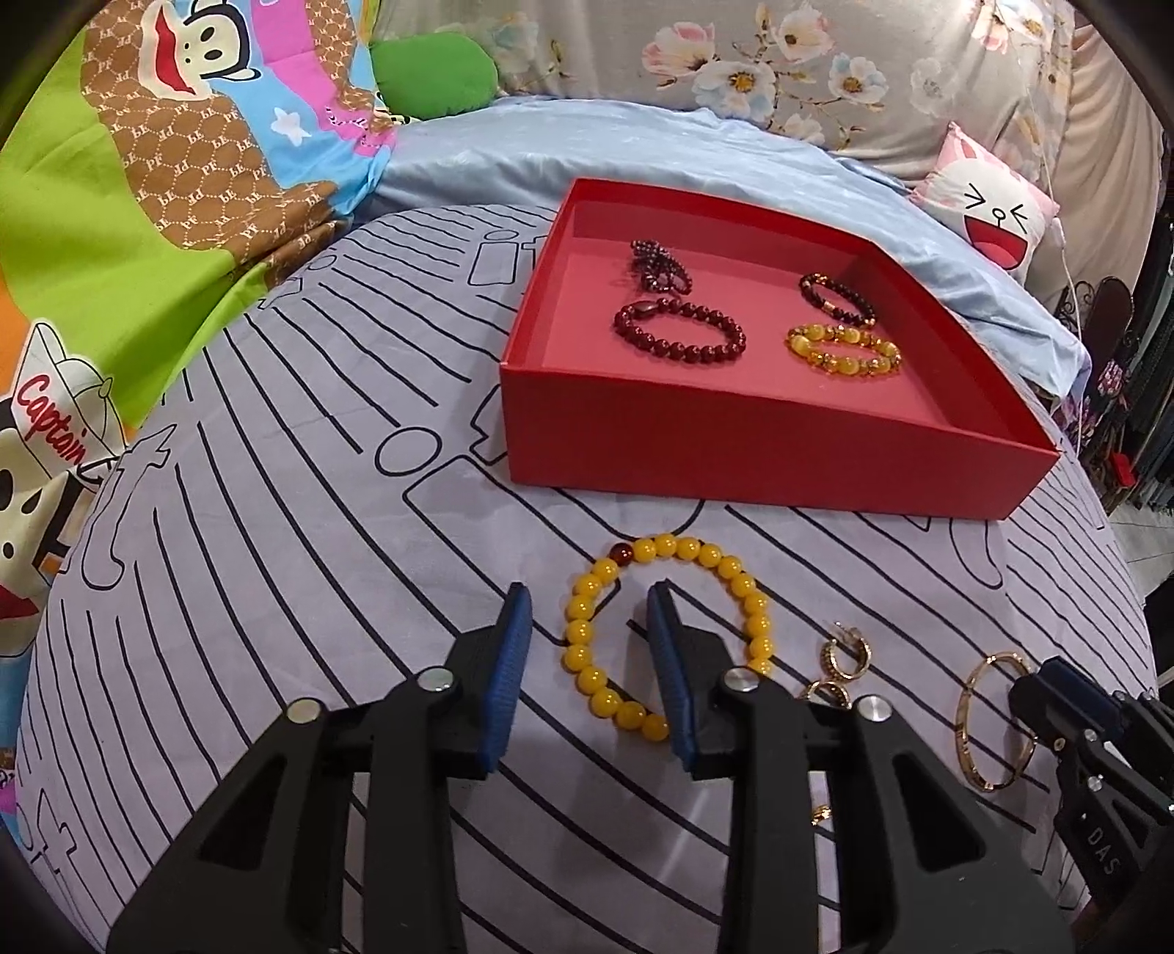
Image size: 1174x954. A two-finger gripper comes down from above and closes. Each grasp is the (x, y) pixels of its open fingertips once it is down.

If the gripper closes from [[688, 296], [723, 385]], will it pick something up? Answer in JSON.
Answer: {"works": false, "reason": "blocked"}

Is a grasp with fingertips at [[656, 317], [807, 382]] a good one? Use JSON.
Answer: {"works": false, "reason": "slips"}

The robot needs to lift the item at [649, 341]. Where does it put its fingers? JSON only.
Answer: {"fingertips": [[606, 307], [757, 371]]}

